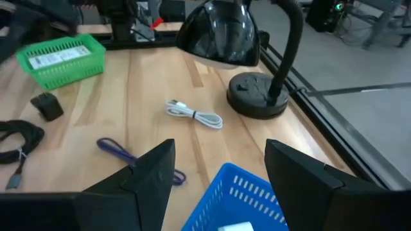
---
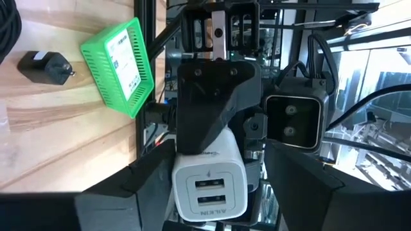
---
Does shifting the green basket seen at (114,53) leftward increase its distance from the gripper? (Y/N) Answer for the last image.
Y.

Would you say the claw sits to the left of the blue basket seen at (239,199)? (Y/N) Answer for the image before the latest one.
Y.

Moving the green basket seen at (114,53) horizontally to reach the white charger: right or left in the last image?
Right.

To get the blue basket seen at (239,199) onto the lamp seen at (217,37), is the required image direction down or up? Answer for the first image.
Up.

